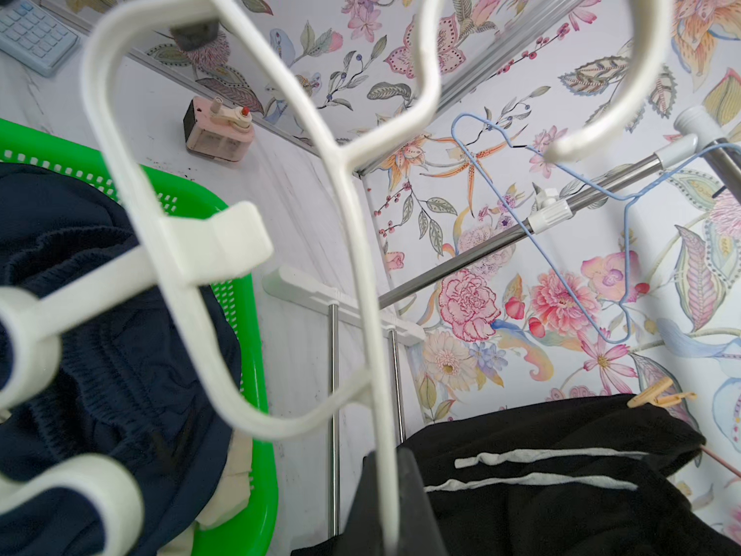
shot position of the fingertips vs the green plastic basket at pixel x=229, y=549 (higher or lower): Higher.
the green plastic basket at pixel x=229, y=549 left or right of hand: Left.
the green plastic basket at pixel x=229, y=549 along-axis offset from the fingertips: 0.100 m.
